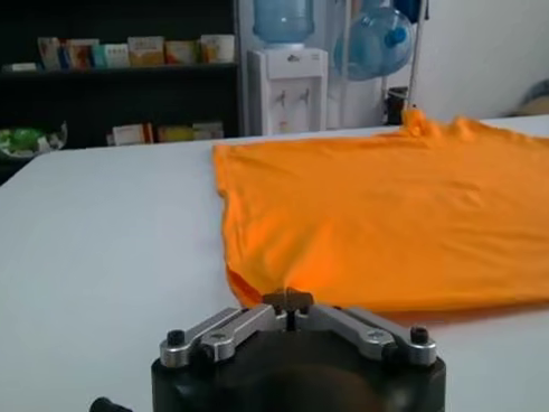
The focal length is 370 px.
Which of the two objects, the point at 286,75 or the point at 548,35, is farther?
the point at 548,35

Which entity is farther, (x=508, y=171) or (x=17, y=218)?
(x=508, y=171)

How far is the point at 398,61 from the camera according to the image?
1554 millimetres

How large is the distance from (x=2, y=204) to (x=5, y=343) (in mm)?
268

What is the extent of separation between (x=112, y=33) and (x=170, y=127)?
0.48 m

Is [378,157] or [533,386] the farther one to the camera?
[378,157]

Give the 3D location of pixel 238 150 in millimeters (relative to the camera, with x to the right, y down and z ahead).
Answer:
(-57, -87, 581)

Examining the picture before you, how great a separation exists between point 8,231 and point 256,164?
31.3cm

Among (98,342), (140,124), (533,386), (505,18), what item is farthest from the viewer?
(505,18)

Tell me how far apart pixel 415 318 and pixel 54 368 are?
0.790 feet

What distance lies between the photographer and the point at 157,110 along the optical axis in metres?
1.81

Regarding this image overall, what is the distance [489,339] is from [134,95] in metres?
1.83

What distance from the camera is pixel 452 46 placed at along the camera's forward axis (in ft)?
6.65

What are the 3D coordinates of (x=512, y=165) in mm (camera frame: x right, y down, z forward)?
(335, -57, 519)

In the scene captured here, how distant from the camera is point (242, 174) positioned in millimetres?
503

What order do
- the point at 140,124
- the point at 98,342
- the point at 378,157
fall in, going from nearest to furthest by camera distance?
the point at 98,342, the point at 378,157, the point at 140,124

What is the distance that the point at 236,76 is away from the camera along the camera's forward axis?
66.66 inches

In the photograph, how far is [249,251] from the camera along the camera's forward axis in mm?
333

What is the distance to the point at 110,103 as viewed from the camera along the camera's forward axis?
1.75 metres

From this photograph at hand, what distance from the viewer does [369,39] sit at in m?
1.55

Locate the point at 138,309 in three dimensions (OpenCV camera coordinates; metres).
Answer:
(-0.102, 0.077, 0.272)

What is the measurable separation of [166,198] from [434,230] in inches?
11.99

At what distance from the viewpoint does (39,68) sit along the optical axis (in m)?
1.57
